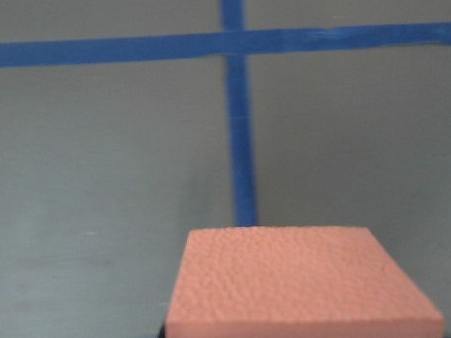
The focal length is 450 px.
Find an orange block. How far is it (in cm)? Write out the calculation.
Pixel: (285, 300)
Endpoints: (171, 301), (430, 301)
Apparent span = 430 - 171 = 259 px
Actual span: about 6.5 cm
Distance from the camera = focal length * actual span / apparent span = 450 * 6.5 / 259 = 11.3 cm
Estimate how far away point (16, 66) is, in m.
0.186
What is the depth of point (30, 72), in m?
0.186
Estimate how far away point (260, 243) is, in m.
0.139
